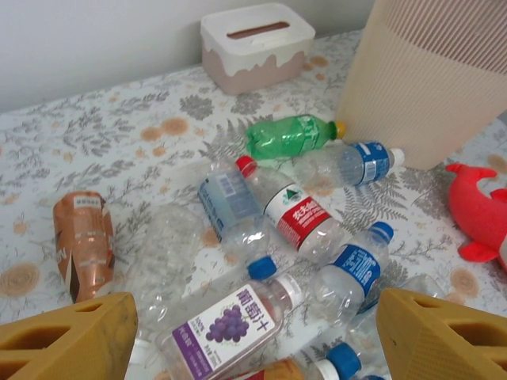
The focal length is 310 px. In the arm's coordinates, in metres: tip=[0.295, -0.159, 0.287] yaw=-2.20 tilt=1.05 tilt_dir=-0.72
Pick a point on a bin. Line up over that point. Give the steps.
Bin: at (428, 79)
Spot straight below the gripper: (220, 370)
Error right in the image ≈ 0.238 m
Error up in the image ≈ 0.303 m
Image right, in the arm's axes = (cos(yaw), sin(yaw)) = (cos(-2.20), sin(-2.20)) = (-0.589, -0.808)
Image up, in the arm's axes = (-sin(yaw), cos(yaw)) = (0.808, -0.589)
Move = error right · image right + error up · image up = 0.238 · (-0.589, -0.808) + 0.303 · (0.808, -0.589) = (0.105, -0.371) m
Target = tip + move = (0.295, -0.159) + (0.105, -0.371) = (0.400, -0.530) m
Distance to move = √(0.105² + (-0.371)²) = 0.386 m
Lined up before moving (within 0.02 m)? 0.386 ≥ 0.02, so no
